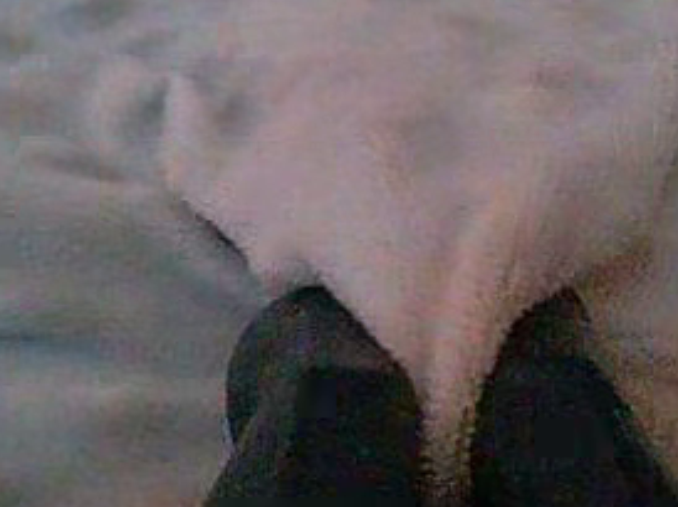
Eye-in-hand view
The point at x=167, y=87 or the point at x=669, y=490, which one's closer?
point at x=669, y=490
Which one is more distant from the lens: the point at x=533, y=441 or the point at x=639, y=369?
point at x=639, y=369
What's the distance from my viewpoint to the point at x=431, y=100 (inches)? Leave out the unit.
4.3
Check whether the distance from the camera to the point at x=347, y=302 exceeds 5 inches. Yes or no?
No
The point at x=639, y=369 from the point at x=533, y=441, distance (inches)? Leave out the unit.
1.6
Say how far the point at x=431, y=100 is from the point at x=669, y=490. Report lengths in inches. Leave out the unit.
2.2
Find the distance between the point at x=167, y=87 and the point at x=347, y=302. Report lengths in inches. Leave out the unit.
2.1
